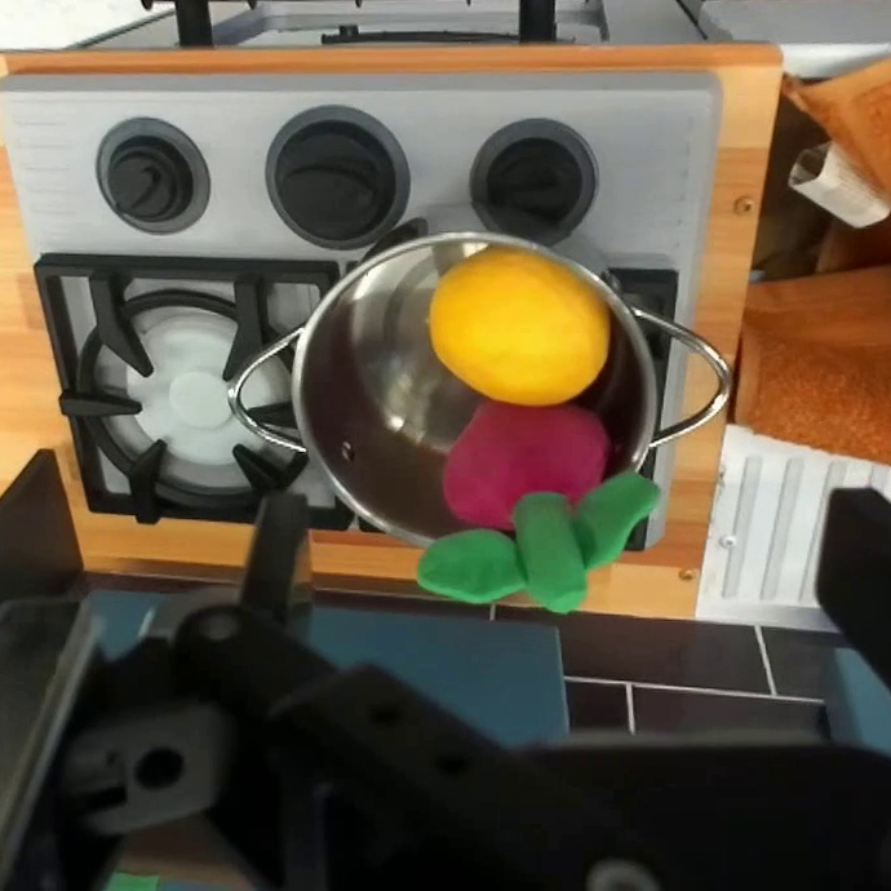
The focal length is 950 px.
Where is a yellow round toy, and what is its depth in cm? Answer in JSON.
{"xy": [517, 318], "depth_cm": 31.0}
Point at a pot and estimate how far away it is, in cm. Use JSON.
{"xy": [385, 408], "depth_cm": 38.7}
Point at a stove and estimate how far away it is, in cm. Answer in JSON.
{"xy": [213, 185], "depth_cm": 38.2}
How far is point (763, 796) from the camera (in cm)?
8.7
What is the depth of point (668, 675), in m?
0.440
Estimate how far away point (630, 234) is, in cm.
36.6
